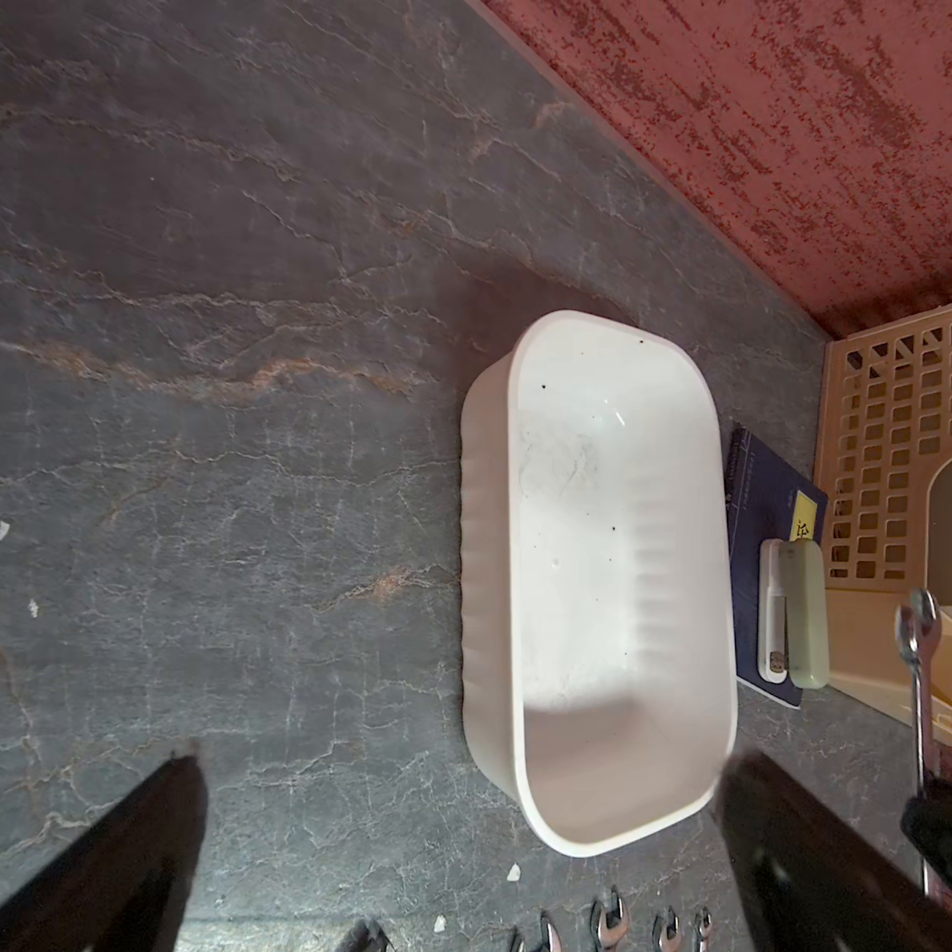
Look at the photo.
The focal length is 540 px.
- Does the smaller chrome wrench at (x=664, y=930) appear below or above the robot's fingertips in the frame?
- Below.
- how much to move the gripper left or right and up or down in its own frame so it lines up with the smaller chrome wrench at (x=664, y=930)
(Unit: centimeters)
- Right: 13.3 centimeters; down: 32.2 centimeters.
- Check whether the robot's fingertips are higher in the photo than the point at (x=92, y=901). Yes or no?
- Yes.
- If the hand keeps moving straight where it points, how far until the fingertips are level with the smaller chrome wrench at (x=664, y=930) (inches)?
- 5.0 inches.
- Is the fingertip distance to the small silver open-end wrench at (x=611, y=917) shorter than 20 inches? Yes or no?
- Yes.
